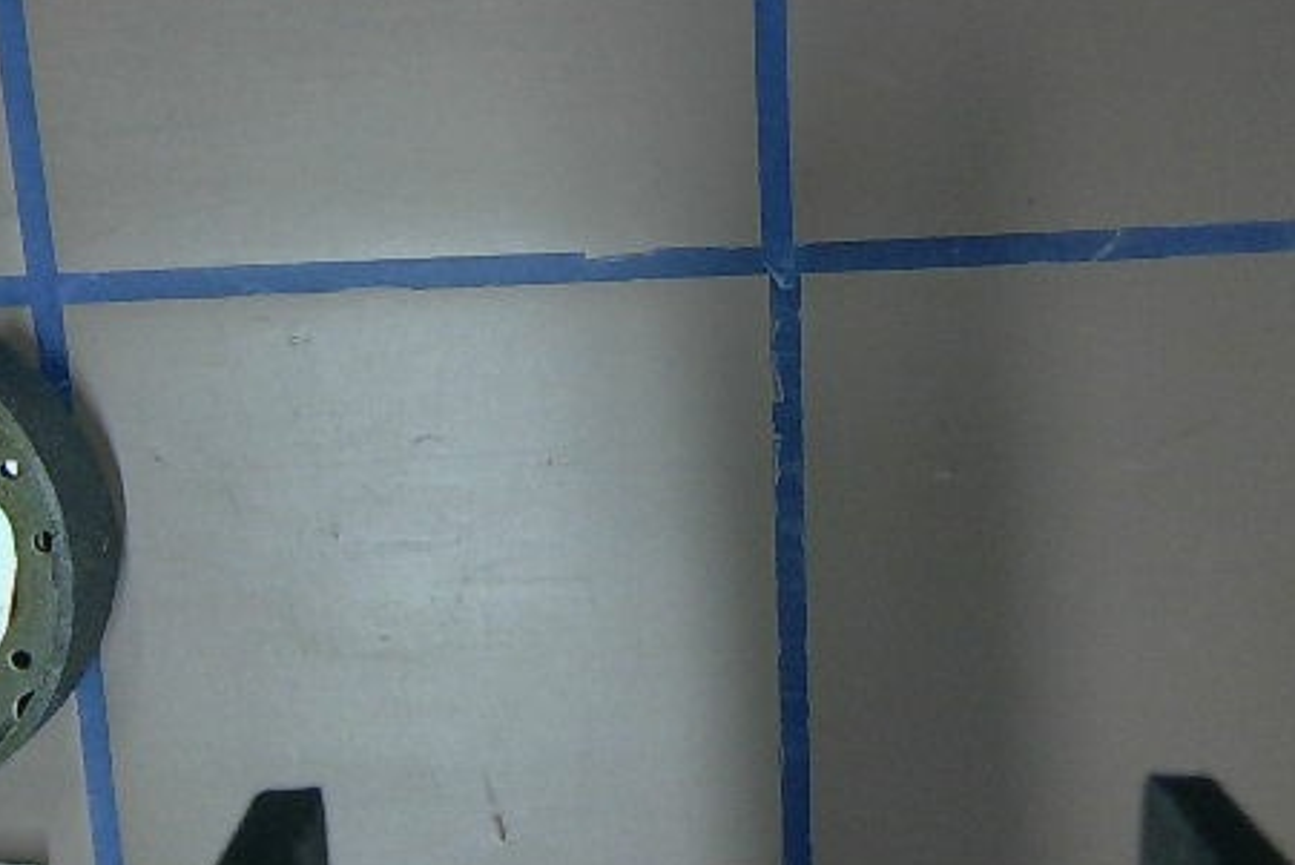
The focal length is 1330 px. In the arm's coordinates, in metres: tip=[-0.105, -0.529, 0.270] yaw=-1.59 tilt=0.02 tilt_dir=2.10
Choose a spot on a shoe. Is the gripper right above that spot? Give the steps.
Shoe: at (27, 561)
Spot straight below the gripper: (681, 405)
Error right in the image ≈ -0.210 m
Error up in the image ≈ -0.045 m
Image right, in the arm's axes = (cos(yaw), sin(yaw)) = (cos(-1.59), sin(-1.59)) = (-0.019, -1.000)
Image up, in the arm's axes = (-sin(yaw), cos(yaw)) = (1.000, -0.019)
Move = error right × image right + error up × image up = -0.210 × (-0.019, -1.000) + (-0.045) × (1.000, -0.019) = (-0.041, 0.211) m
New position = tip + move = (-0.105, -0.529) + (-0.041, 0.211) = (-0.146, -0.318) m
Distance to move = √((-0.041)² + 0.211²) = 0.215 m
Lined up (within 0.02 m)? 0.215 ≥ 0.02, so no
